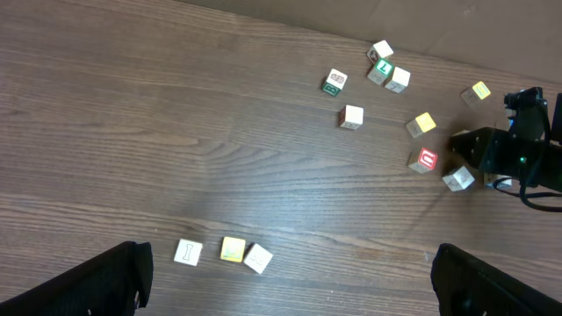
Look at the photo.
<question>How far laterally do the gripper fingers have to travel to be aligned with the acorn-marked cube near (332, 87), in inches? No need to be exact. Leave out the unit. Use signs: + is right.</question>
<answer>3</answer>
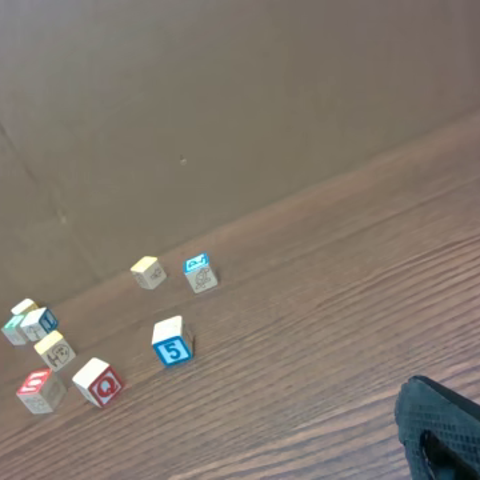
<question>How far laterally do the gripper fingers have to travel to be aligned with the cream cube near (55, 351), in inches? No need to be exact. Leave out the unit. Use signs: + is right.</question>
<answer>-6</answer>
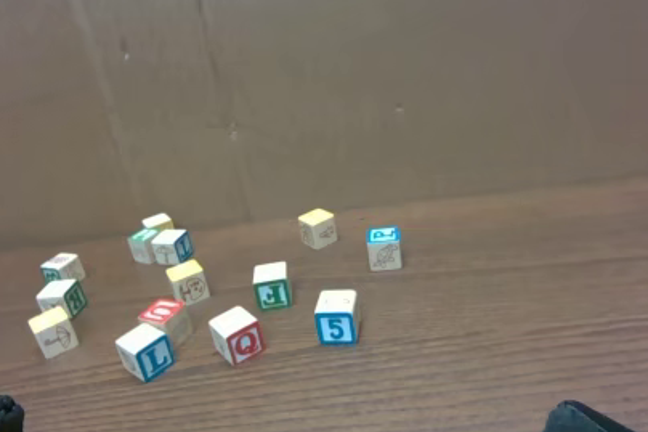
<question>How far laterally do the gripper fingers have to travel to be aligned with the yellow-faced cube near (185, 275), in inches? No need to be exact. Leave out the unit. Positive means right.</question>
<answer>-4</answer>
